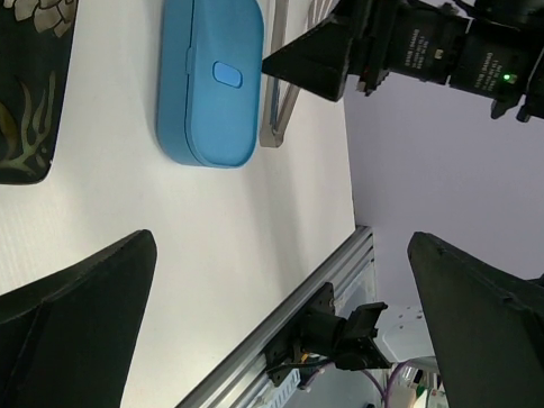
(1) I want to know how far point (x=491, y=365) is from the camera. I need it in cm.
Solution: 9.1 centimetres
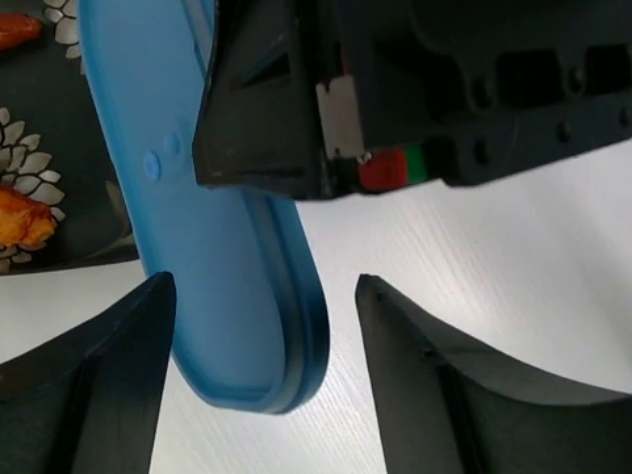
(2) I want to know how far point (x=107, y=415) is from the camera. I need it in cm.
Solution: 8.7 centimetres
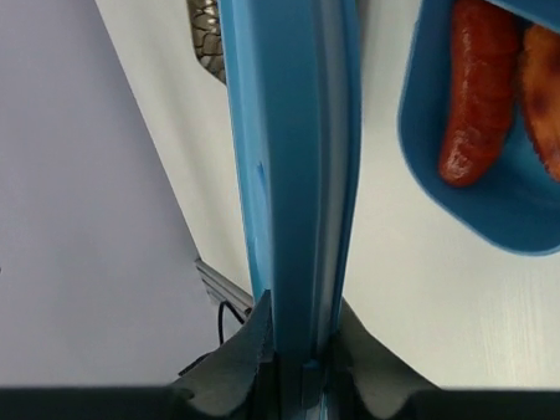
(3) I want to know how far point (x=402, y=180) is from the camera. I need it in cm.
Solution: 32.7 centimetres
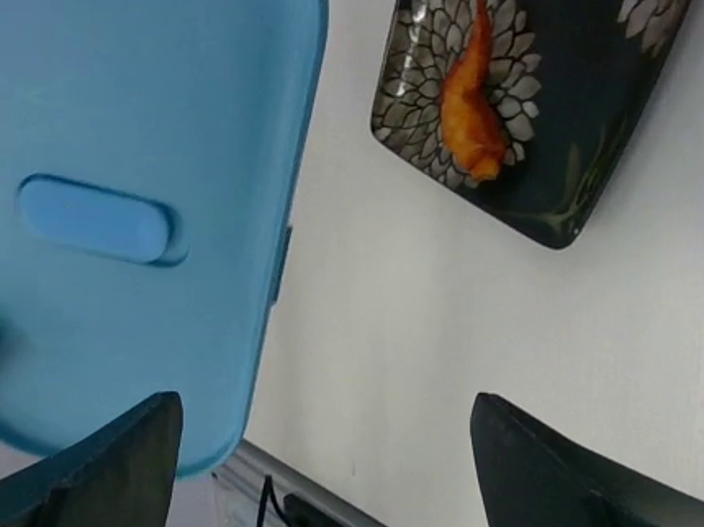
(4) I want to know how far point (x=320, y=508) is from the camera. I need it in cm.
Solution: 65.9 centimetres
